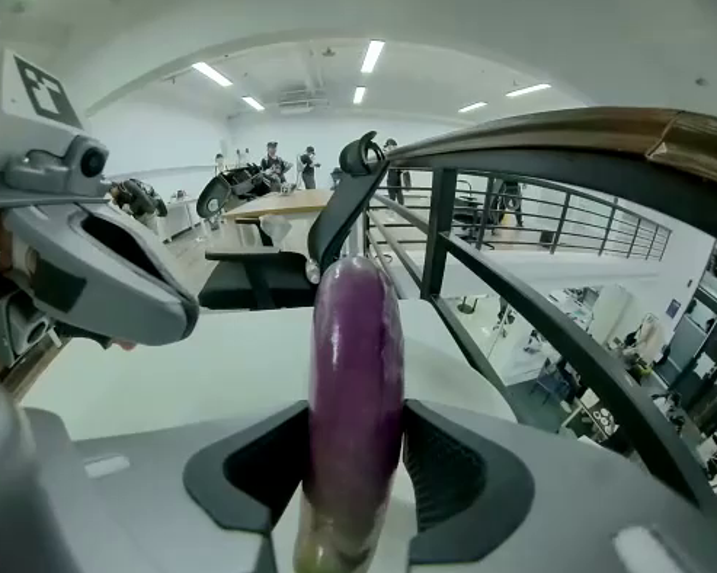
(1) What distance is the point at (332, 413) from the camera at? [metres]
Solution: Close to 0.070 metres.
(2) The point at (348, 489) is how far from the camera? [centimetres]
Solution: 6.4 centimetres or so.
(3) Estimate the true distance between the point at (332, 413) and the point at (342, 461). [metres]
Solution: My estimate is 0.019 metres.
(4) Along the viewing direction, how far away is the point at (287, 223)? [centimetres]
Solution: 117.7 centimetres.
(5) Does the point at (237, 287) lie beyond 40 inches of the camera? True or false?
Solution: False
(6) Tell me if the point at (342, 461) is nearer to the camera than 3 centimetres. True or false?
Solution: False
